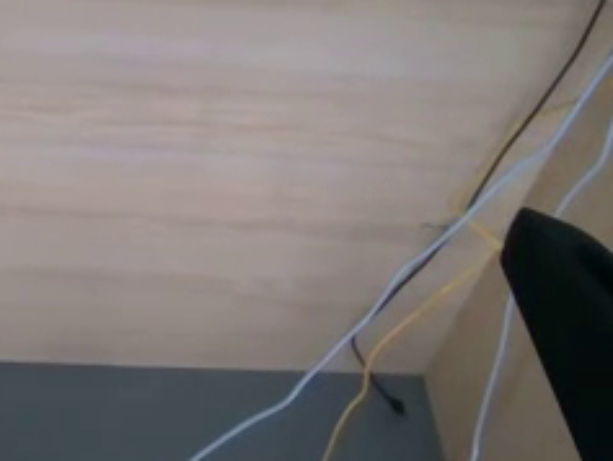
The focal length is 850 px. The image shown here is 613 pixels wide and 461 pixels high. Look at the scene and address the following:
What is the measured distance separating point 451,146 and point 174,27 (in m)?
0.374

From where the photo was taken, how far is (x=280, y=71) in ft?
3.205

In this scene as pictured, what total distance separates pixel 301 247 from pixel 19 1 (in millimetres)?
503

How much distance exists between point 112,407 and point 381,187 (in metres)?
0.505

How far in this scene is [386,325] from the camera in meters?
1.321

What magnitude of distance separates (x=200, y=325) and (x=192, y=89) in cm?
41.9

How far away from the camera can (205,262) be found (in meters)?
1.175

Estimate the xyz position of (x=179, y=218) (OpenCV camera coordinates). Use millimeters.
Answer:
(-160, -13, 1106)

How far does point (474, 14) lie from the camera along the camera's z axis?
0.971m

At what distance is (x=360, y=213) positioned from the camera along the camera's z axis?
3.794ft

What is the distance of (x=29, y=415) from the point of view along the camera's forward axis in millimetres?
1215

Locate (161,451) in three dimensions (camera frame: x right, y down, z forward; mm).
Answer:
(-206, 322, 1231)

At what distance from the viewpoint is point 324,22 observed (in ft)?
3.098

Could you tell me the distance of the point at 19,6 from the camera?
0.858 metres

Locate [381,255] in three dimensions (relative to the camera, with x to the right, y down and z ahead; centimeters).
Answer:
(9.7, 3.6, 121.6)

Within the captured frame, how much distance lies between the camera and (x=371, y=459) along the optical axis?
1306 mm

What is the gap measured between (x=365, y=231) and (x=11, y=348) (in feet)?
1.767

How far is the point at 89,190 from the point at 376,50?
1.213 ft
